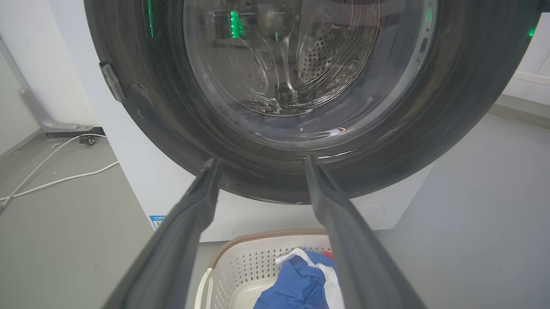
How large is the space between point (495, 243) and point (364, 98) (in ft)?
2.079

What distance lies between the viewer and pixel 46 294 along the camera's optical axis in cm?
44.1

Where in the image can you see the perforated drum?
(326,60)

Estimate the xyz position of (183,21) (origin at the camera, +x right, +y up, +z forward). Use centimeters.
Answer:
(-11.3, 16.3, 26.1)

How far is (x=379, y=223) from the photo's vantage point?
1.765 feet

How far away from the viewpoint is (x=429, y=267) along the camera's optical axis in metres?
0.511

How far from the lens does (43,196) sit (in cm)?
67.6

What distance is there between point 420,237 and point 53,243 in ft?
3.337

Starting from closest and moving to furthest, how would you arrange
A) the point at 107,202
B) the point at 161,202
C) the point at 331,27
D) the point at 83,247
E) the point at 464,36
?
the point at 464,36, the point at 331,27, the point at 161,202, the point at 83,247, the point at 107,202

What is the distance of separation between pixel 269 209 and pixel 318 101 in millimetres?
250

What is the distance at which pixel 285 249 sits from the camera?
436 millimetres

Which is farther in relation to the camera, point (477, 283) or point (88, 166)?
point (88, 166)

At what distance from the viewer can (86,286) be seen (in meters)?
0.462

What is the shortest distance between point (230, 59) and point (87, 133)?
979 millimetres

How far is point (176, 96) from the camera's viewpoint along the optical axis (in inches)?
11.26

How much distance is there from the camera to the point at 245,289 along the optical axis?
17.79 inches

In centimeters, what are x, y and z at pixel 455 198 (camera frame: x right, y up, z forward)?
(62.6, -16.6, 69.6)

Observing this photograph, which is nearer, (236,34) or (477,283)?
(236,34)
